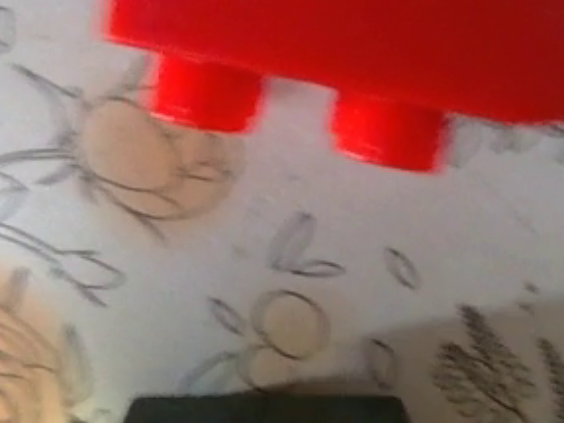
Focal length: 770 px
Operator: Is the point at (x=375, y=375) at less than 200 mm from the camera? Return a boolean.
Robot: true
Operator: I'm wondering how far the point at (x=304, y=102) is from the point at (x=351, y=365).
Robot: approximately 32 mm
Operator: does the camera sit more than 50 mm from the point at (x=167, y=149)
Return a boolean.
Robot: true
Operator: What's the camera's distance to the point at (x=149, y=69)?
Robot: approximately 87 mm
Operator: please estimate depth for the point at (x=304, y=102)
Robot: approximately 87 mm
